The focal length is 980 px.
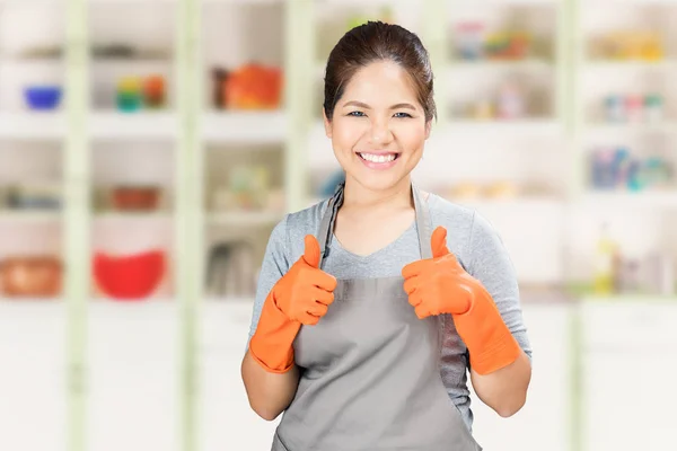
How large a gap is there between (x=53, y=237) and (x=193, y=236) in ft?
2.25

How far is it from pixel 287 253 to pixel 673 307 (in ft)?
8.86

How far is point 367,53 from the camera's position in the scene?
1.37 metres

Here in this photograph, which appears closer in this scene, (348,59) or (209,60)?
(348,59)

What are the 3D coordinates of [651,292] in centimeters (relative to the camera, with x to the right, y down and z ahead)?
(125, 27, 391)

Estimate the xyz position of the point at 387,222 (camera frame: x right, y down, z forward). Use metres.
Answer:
(0.07, 0.00, 1.45)

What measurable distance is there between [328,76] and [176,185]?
2.45 metres

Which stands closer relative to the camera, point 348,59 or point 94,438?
point 348,59

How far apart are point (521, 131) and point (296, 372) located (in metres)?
2.67

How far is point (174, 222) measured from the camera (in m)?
4.04

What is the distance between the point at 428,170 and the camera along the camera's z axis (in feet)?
13.7

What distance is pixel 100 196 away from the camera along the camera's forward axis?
3947 mm

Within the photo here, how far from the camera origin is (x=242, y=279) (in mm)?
3838

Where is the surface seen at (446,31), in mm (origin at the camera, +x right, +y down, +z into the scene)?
(418, -755, 3809)

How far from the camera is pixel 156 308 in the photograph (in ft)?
12.3

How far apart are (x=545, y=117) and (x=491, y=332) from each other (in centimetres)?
284

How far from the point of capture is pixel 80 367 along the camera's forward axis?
3779 millimetres

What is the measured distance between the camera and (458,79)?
422 cm

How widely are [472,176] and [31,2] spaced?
6.40ft

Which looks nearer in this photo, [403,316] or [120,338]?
[403,316]

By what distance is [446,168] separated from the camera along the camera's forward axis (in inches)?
166
